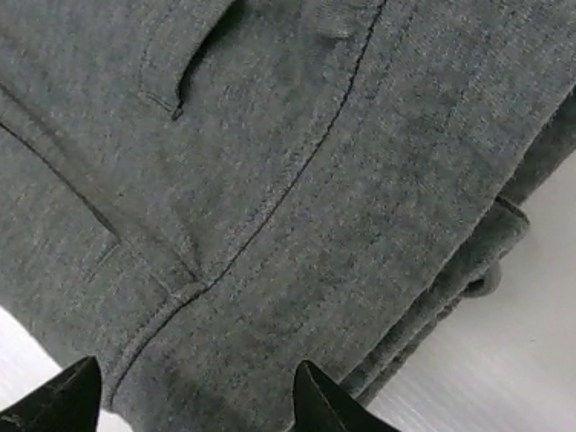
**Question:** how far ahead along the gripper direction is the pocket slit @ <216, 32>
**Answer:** Around 93mm forward.

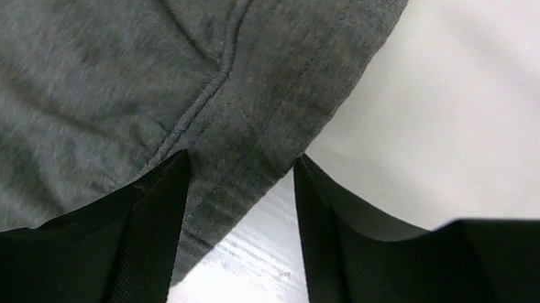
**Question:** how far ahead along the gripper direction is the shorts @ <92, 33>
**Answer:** Around 40mm forward.

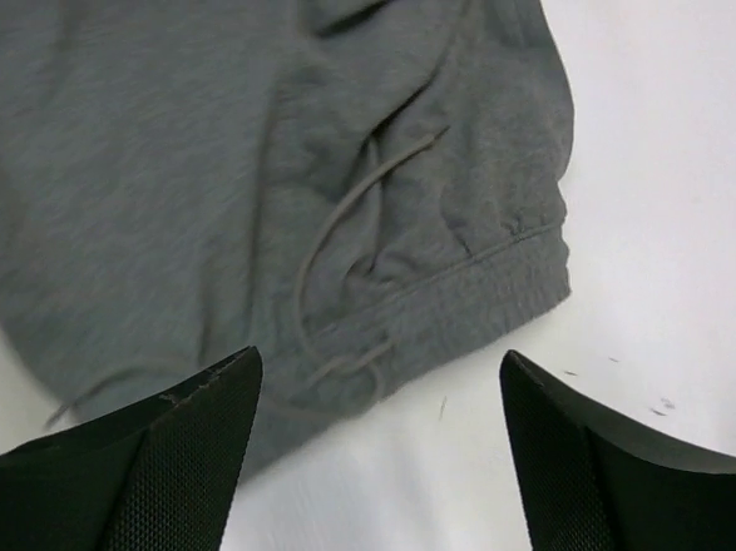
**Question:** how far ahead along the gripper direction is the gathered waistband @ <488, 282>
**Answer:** Around 110mm forward.

